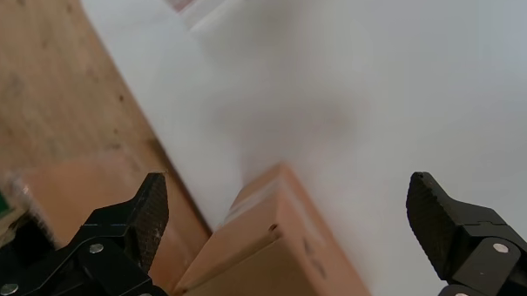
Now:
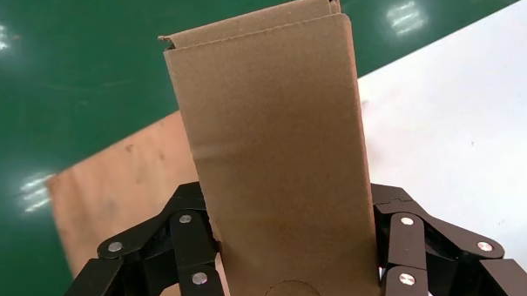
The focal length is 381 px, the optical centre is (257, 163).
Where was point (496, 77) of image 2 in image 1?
out of view
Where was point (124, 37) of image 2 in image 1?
out of view
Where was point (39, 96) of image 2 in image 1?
out of view
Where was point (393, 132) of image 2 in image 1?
out of view
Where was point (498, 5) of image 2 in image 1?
out of view
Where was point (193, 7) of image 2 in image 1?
out of view
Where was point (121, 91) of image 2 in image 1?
out of view
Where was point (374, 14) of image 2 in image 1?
out of view
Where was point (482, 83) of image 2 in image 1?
out of view
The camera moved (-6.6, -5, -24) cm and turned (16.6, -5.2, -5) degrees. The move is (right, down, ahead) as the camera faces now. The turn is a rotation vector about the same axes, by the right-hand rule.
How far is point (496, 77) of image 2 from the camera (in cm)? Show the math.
Match in image 1: out of view, so can't triangulate
Estimated depth: about 60.6 cm
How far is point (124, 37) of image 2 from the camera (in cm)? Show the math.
Match in image 1: out of view, so can't triangulate
Estimated depth: about 69.5 cm
